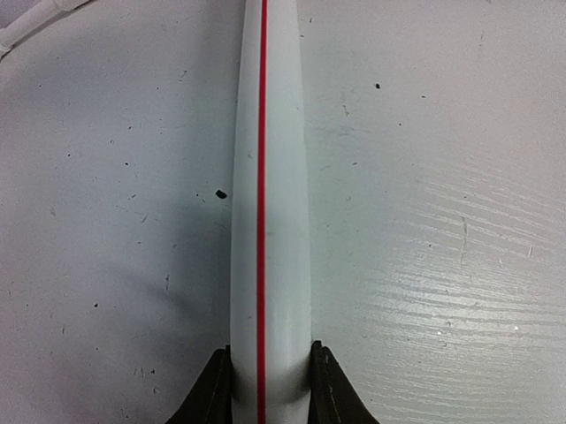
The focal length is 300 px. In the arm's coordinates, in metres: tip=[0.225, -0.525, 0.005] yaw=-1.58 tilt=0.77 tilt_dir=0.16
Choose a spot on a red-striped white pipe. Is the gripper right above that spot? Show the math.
Red-striped white pipe: pixel (270, 308)
Spot straight below the gripper: (276, 358)
Gap right in the image ~ 0.000 m
Gap up in the image ~ 0.018 m
Image right, in the arm's axes = (cos(yaw), sin(yaw)) = (cos(-1.58), sin(-1.58)) = (-0.009, -1.000)
Image up, in the arm's axes = (-sin(yaw), cos(yaw)) = (1.000, -0.009)
Move = gap right * image right + gap up * image up = 0.000 * (-0.009, -1.000) + 0.018 * (1.000, -0.009) = (0.018, 0.000) m
Target = tip + move = (0.225, -0.525) + (0.018, 0.000) = (0.243, -0.525) m
Length of the move = sqrt(0.018**2 + 0.000**2) = 0.018 m
Lined up (within 0.02 m)? 0.018 < 0.02, so yes
